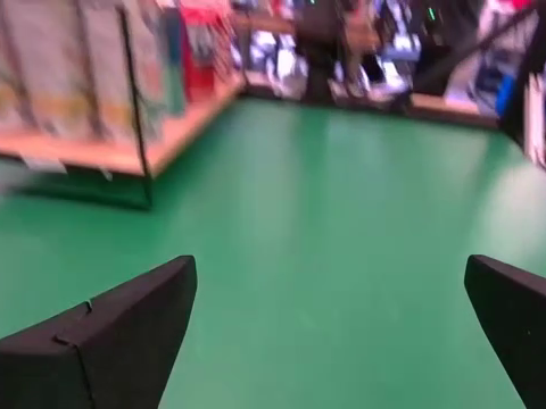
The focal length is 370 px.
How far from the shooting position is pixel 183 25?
1.458 feet

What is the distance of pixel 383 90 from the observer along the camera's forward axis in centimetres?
70.3

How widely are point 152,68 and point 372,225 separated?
0.263 m

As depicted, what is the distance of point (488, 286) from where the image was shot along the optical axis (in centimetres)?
9.2

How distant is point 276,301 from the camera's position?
0.277m

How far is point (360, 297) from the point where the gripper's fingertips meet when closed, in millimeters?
191

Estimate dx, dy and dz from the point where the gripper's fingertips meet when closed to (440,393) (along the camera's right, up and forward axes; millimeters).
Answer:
(85, -96, 108)

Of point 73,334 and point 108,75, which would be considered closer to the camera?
point 73,334

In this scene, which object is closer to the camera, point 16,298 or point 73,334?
point 73,334

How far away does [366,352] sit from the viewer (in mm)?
241

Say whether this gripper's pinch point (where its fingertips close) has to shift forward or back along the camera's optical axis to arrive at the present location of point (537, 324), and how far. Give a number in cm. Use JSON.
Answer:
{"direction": "back", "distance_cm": 3.4}

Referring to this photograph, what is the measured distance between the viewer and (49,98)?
34.2 cm

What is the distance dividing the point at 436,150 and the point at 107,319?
56.0cm

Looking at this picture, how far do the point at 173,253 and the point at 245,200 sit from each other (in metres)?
0.107

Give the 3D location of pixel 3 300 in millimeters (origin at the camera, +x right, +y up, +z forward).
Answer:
(-188, -67, 268)

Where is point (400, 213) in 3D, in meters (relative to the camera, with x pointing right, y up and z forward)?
(0.138, -0.009, 0.388)

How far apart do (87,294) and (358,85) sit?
0.610 m

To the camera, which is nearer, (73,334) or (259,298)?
(73,334)

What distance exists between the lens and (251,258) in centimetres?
31.8

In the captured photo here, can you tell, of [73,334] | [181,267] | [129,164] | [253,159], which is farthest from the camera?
[253,159]

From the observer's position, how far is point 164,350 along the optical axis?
0.087m

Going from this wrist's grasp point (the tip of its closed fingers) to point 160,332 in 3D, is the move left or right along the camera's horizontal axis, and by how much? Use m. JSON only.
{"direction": "left", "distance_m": 0.043}

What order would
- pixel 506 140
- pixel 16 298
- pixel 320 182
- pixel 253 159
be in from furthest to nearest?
pixel 506 140
pixel 253 159
pixel 320 182
pixel 16 298

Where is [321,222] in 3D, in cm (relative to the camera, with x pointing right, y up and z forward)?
(4.9, -1.8, 37.0)

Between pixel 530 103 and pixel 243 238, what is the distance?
1.770 feet

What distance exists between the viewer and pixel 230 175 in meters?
0.446

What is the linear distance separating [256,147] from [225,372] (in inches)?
13.64
